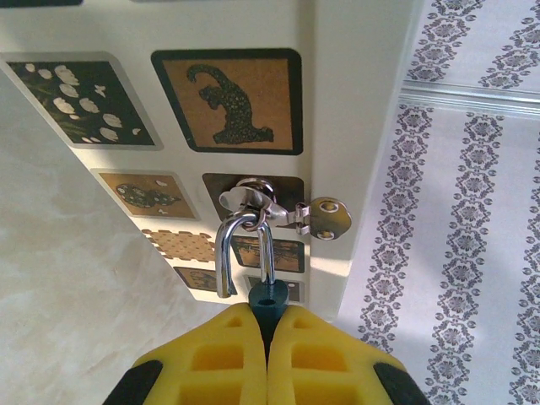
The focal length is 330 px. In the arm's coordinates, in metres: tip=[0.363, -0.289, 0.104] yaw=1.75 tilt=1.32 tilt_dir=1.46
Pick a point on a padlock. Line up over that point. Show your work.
Padlock: at (267, 297)
Going straight down, the gripper lands at: (17, 259)
Gap right in the image ≈ 0.003 m
Gap up in the image ≈ 0.011 m (measured in the arm's xy plane; from this camera angle, the point appears below the landing spot)
Image right, in the arm's axes = (cos(yaw), sin(yaw)) = (cos(1.75), sin(1.75)) = (-0.178, 0.984)
Image up, in the arm's axes = (-sin(yaw), cos(yaw)) = (-0.984, -0.178)
Move = gap right × image right + gap up × image up = 0.003 × (-0.178, 0.984) + 0.011 × (-0.984, -0.178) = (-0.011, 0.001) m
Goal = tip + move = (0.363, -0.289) + (-0.011, 0.001) = (0.352, -0.288) m
Distance to move = √((-0.011)² + 0.001²) = 0.011 m
Lined up to begin with (within 0.02 m)? 0.011 < 0.02, so yes
